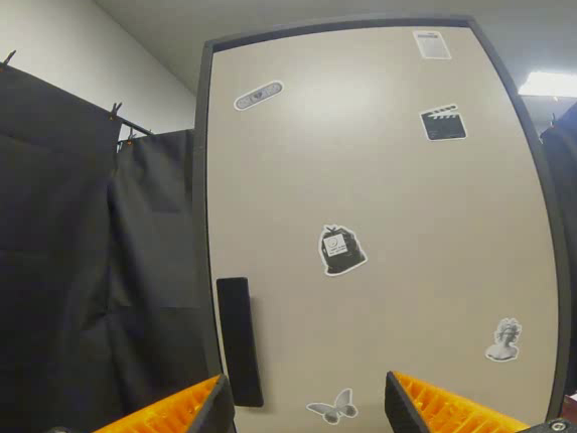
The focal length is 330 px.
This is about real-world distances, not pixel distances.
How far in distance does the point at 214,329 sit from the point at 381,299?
15.8cm

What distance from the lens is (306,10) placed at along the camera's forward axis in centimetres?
194.7

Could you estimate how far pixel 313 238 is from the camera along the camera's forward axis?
0.974 feet

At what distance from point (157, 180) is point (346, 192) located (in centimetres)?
116.2

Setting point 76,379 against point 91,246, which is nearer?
point 76,379

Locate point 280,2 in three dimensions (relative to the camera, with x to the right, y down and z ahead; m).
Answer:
(-0.096, -1.746, 1.863)

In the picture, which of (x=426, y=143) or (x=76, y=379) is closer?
(x=426, y=143)

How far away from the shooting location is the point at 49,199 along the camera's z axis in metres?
0.946

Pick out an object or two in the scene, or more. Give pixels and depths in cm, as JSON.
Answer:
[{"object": "cabinet door", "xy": [381, 265], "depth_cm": 27.9}, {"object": "butterfly sticker", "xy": [333, 408], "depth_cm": 25.2}]

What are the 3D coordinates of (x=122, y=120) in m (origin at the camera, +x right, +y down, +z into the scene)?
(-0.836, -0.562, 1.444)

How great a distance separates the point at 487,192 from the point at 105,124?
5.086ft

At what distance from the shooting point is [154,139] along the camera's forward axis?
55.42 inches

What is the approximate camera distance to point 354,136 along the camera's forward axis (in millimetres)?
313

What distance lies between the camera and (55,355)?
74.5cm

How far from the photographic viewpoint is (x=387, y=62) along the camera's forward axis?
32.9cm

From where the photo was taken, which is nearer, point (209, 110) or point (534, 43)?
point (209, 110)

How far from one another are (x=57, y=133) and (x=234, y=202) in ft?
3.855

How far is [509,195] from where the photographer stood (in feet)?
0.878
